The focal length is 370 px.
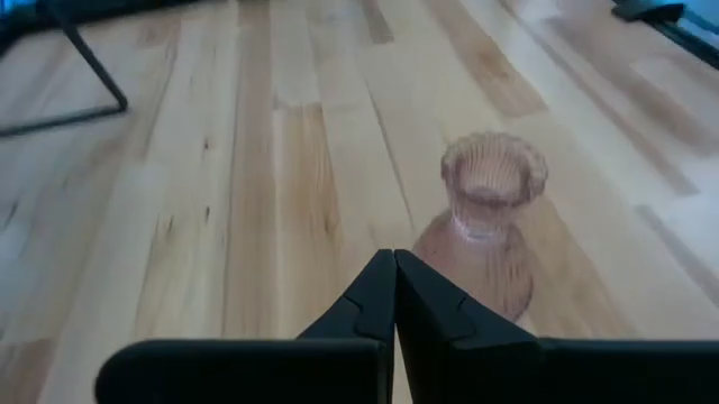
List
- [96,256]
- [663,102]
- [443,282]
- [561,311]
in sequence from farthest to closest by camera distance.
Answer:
[663,102]
[96,256]
[561,311]
[443,282]

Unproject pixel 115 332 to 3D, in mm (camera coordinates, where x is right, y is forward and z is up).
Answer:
(-149, 218, -77)

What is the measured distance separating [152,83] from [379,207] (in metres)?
0.310

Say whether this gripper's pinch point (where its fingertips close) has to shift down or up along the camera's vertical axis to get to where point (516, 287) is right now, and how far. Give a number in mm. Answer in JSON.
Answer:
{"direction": "down", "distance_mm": 28}

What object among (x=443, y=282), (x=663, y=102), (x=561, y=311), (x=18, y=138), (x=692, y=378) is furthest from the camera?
(x=18, y=138)

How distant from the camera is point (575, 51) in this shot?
340 mm

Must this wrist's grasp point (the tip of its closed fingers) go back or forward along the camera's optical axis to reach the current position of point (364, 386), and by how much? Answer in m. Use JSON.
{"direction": "back", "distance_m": 0.073}

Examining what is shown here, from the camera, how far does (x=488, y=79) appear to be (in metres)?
0.329

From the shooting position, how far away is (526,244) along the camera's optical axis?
0.731ft

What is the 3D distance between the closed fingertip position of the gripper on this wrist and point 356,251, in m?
0.125

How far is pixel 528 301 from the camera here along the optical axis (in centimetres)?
20.1

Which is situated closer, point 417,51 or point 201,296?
point 201,296

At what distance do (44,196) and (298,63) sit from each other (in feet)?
0.846

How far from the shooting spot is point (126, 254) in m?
0.254

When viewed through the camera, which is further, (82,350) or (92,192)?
(92,192)

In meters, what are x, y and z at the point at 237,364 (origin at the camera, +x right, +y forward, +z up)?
(-0.012, 0.035, -0.015)

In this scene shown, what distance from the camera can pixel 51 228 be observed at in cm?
27.7

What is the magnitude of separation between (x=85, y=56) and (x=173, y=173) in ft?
0.457

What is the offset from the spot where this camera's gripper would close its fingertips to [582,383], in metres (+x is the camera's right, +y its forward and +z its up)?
(0.012, -0.074, 0.001)

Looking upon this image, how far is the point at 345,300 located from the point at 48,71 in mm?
564

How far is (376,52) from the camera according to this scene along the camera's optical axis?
0.380 m

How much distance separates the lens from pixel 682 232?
0.215m

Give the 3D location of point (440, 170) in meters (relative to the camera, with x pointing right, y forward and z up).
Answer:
(0.058, 0.268, 0.026)

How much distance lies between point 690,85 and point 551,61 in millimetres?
107

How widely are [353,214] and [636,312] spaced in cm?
17.1

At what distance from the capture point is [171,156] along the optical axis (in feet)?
1.027

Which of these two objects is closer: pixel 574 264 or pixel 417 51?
pixel 574 264
